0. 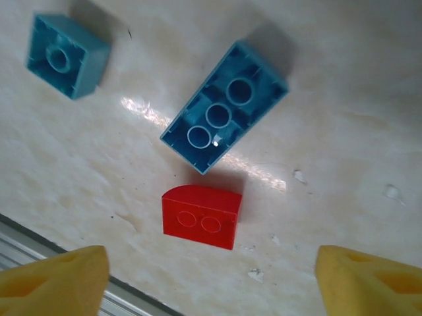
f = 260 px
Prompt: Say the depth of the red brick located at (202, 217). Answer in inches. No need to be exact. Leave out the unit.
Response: 6

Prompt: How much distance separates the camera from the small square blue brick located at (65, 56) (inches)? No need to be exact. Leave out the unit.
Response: 5

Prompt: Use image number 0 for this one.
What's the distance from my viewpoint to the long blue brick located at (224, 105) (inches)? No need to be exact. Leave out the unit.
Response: 5

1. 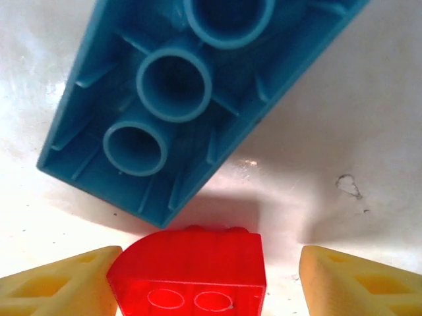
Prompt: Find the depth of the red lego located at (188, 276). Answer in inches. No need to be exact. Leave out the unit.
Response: 3

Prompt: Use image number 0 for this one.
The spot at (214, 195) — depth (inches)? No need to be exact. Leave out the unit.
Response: 6

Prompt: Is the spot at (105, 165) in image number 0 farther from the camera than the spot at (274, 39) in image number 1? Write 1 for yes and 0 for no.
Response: 1

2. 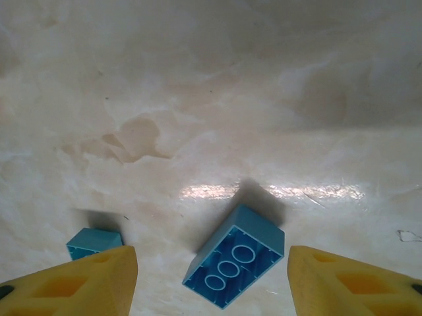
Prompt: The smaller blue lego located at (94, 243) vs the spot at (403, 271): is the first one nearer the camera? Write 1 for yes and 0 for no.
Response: 0

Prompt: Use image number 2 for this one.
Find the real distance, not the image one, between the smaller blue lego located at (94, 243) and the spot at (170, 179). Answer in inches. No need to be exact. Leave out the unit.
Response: 3

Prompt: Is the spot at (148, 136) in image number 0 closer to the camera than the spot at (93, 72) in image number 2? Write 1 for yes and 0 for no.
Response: 0

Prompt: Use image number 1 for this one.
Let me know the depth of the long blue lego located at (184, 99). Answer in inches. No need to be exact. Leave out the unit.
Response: 2

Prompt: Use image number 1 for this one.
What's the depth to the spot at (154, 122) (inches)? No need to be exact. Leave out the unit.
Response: 2

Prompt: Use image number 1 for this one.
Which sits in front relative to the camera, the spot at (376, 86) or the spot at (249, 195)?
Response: spot at (376, 86)

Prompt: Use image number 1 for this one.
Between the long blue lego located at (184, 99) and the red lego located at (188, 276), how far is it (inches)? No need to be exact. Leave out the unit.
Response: 2

